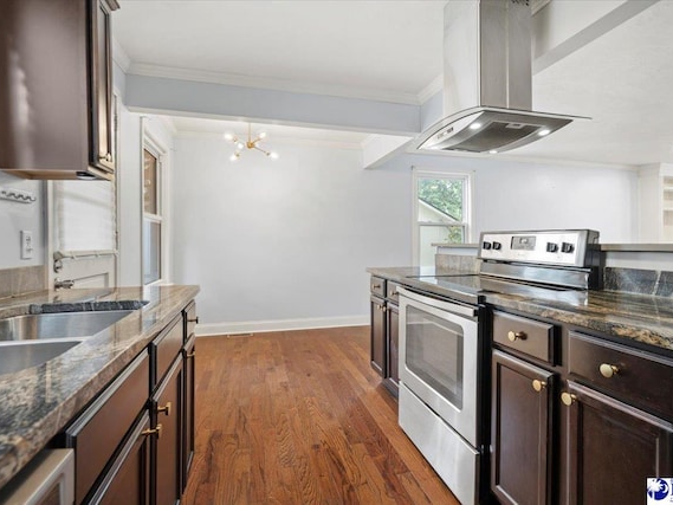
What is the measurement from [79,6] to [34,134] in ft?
1.79

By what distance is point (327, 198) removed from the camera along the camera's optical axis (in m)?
4.72

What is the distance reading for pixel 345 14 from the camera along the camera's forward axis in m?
2.18

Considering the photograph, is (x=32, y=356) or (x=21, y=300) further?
(x=21, y=300)

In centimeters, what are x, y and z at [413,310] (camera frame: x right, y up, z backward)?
(44, -33, -200)

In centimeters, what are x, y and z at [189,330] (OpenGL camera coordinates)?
(-70, -38, -171)

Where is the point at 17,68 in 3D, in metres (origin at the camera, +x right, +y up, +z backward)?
(-1.26, 0.73, -1.42)

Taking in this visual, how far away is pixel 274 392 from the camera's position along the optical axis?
8.97 ft

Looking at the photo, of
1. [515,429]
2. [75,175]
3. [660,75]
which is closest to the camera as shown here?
[515,429]

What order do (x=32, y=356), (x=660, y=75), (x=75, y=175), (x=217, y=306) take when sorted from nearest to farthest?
(x=32, y=356), (x=75, y=175), (x=660, y=75), (x=217, y=306)

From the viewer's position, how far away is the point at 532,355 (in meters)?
1.19

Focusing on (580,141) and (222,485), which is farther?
(580,141)

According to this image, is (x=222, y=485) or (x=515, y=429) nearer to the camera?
(x=515, y=429)

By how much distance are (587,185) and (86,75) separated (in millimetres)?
6658

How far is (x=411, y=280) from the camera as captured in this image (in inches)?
79.9

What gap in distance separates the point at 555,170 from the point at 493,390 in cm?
537

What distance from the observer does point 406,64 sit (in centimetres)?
276

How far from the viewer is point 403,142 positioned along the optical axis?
365 cm

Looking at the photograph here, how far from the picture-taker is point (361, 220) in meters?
4.84

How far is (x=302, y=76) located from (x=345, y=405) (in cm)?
266

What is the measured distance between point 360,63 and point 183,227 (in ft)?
9.28

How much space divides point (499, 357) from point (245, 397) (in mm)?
1957

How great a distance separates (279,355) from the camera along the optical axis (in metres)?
3.62
